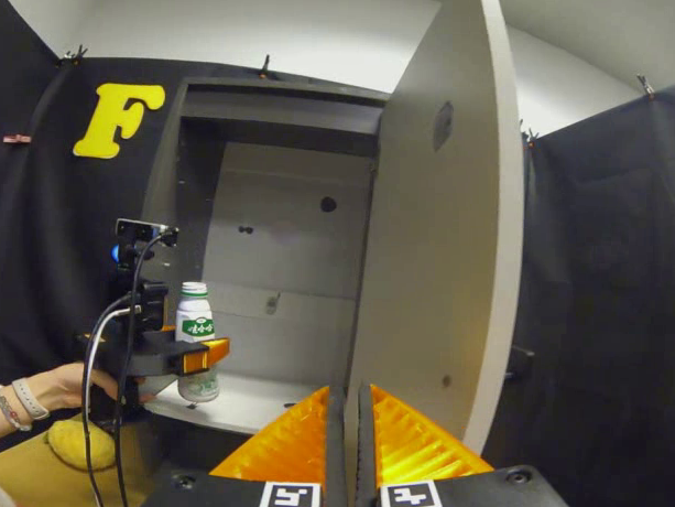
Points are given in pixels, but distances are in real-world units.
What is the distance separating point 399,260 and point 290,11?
5.347 feet

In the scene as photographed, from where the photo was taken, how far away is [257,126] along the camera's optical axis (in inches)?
23.25

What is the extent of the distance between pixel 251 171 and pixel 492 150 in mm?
725

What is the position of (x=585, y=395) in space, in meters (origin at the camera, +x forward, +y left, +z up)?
(0.801, -0.743, -0.511)

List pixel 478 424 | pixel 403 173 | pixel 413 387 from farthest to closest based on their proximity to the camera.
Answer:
pixel 403 173 → pixel 413 387 → pixel 478 424

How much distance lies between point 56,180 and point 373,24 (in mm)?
1553

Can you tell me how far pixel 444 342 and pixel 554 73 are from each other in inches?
85.66

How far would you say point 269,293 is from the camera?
0.76 meters

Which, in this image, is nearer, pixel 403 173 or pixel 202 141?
pixel 403 173

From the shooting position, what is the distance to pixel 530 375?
1.03m

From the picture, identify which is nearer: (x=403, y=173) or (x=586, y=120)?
(x=403, y=173)

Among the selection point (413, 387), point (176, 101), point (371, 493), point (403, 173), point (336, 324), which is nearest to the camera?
point (371, 493)

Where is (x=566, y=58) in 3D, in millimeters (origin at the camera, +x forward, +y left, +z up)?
(1588, -1482, 1394)

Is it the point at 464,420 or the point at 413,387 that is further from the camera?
the point at 413,387

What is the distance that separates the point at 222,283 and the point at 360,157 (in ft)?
1.57

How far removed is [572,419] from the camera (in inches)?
31.84

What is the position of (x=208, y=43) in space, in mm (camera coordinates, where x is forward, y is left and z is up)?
(1183, 565, 1000)

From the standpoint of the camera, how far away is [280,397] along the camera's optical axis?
2.119 feet

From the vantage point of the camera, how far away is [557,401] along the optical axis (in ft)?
2.92

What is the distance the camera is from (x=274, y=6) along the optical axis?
128.4 cm

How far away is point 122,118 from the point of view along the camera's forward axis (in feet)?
3.23

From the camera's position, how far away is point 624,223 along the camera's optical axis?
2.661 feet

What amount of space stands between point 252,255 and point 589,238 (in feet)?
3.40
